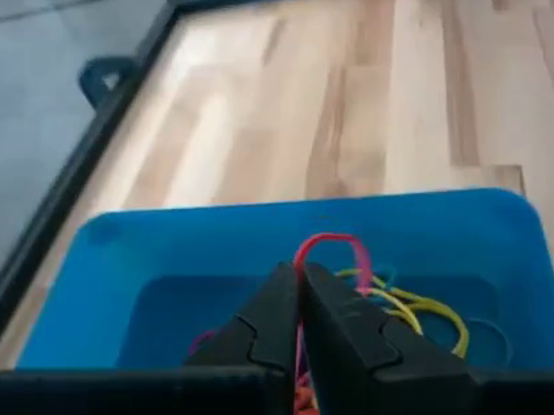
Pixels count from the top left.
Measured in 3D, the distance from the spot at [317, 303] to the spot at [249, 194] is 258 millimetres.
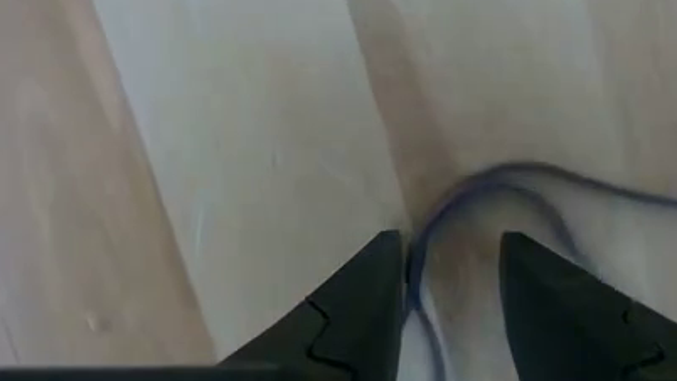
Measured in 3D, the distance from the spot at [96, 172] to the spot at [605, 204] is 100 millimetres.
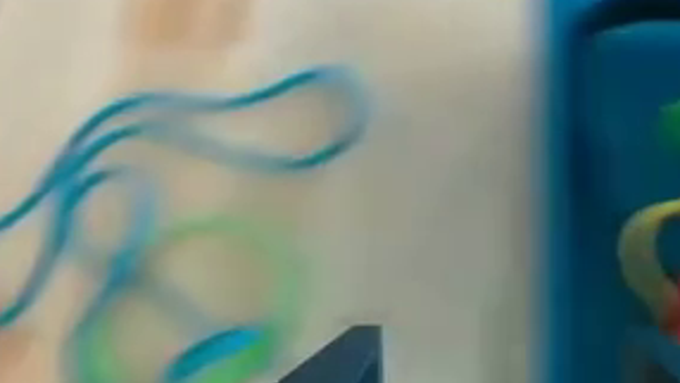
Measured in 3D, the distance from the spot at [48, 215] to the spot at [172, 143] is 43 millimetres.
